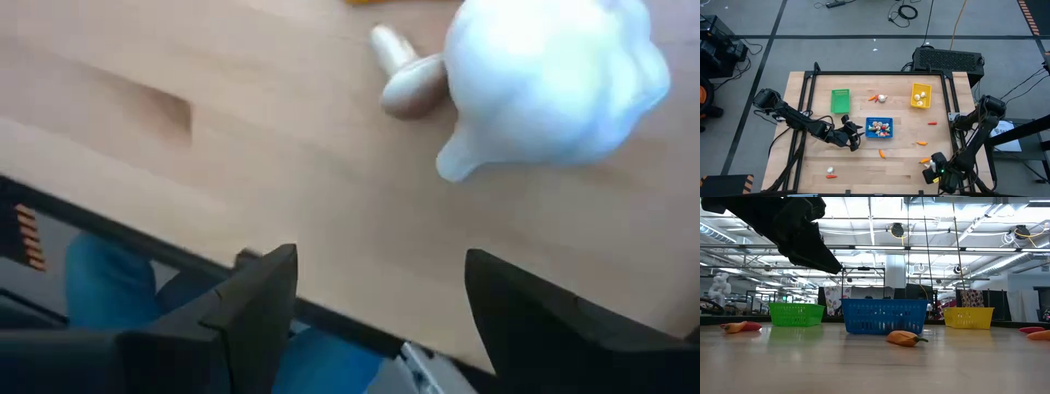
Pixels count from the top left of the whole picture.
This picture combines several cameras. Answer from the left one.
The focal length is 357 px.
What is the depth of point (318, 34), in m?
0.140
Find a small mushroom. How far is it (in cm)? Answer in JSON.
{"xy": [405, 76], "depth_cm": 11.9}
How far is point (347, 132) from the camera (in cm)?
15.5
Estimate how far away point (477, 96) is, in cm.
9.2
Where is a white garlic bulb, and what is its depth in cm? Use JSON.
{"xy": [558, 76], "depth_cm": 8.4}
